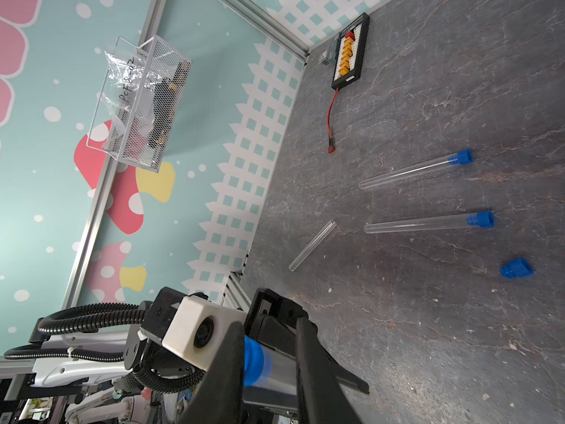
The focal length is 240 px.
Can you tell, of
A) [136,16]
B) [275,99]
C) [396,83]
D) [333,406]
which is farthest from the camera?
[275,99]

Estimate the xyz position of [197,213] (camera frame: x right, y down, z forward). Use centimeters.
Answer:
(-26.5, 0.3, 71.7)

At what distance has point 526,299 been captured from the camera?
0.248m

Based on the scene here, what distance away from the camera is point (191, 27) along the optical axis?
62.5 cm

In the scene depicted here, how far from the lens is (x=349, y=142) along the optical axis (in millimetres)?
496

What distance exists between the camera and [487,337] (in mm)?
264

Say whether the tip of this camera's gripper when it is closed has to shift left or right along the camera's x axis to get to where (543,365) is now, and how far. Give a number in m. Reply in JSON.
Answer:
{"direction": "right", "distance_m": 0.238}

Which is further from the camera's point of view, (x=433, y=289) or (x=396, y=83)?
(x=396, y=83)

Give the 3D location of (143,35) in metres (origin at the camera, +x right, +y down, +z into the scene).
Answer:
(-0.349, -0.411, 0.559)

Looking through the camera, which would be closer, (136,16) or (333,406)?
(333,406)

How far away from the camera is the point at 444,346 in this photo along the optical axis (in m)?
0.291

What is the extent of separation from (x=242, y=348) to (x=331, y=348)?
383mm

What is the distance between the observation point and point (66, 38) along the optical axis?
1.643 feet

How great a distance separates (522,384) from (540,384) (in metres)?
0.013

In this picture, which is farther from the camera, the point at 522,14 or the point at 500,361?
the point at 522,14

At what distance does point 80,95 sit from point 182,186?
12.03 inches

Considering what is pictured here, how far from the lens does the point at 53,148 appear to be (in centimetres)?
52.1

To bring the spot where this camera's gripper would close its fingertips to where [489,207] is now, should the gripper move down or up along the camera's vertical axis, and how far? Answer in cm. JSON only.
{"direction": "up", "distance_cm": 5.4}

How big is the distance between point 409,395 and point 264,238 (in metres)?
0.453

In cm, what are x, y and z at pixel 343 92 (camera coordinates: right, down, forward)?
(13.7, -25.9, 55.1)

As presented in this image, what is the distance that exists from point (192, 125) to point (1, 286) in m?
0.579

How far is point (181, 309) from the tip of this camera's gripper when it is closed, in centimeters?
8.3

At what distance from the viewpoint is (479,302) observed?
27.5cm

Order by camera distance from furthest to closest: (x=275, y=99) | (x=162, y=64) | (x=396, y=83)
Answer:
(x=275, y=99) > (x=162, y=64) > (x=396, y=83)

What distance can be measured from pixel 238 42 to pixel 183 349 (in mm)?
787

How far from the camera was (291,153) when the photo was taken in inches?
26.56

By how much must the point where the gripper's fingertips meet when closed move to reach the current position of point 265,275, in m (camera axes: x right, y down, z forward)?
(-0.043, 0.108, 0.540)
